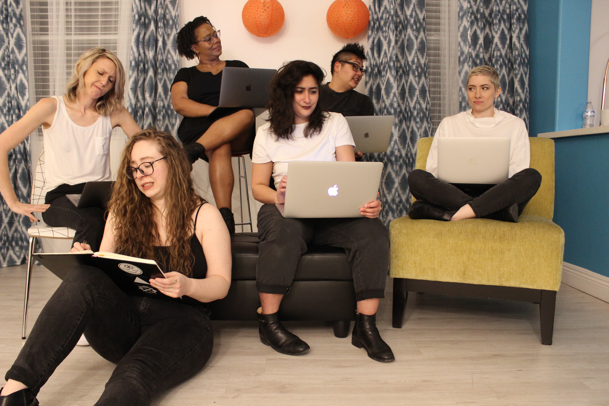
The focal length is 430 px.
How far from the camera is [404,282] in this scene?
179cm

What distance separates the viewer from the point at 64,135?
193 cm

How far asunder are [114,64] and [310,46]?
1641mm

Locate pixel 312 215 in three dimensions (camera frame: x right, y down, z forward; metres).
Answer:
(0.03, 0.05, 1.58)

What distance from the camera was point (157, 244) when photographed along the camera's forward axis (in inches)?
56.1

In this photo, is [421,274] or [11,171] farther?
[11,171]

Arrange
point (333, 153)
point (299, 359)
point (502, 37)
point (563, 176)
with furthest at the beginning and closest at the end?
point (502, 37) → point (563, 176) → point (333, 153) → point (299, 359)

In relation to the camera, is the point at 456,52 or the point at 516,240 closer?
the point at 516,240

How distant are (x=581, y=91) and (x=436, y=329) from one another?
6.10 feet

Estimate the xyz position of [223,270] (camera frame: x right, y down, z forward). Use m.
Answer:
(-0.26, 0.21, 1.37)

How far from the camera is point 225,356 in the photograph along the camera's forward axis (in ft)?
5.03

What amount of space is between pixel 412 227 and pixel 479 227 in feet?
0.84

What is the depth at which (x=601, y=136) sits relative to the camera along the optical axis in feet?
7.47

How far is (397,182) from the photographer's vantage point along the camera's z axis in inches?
124

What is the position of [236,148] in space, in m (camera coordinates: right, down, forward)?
(-0.39, -0.32, 2.51)

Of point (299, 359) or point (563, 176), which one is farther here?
point (563, 176)

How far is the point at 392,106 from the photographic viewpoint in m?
3.08

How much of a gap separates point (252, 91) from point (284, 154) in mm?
602

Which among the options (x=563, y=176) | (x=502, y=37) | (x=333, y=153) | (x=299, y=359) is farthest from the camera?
(x=502, y=37)

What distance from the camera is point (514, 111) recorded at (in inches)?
123

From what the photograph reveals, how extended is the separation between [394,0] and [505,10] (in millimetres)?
803

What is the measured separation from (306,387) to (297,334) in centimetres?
42

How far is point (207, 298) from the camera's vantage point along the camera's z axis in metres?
1.31
